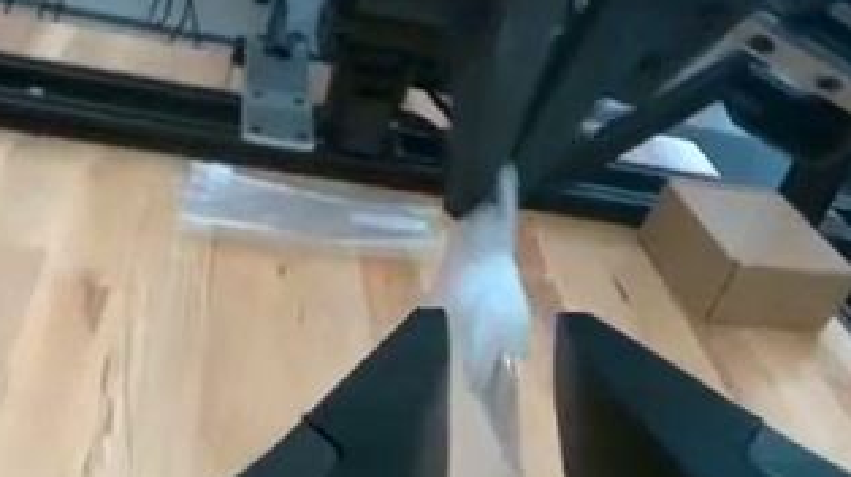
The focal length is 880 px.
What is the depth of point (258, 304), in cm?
48.8
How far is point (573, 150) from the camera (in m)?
0.663
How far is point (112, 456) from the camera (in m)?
0.377
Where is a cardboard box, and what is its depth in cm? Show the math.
Pixel: (754, 275)
Opposite edges: (667, 186), (811, 330)
Apparent size = √((811 − 667)² + (330 − 186)²) = 204 px
Physical size ≈ 14.1 cm
Depth = focal length × physical size ÷ apparent size = 880 × 14.1 ÷ 204 = 60.8 cm
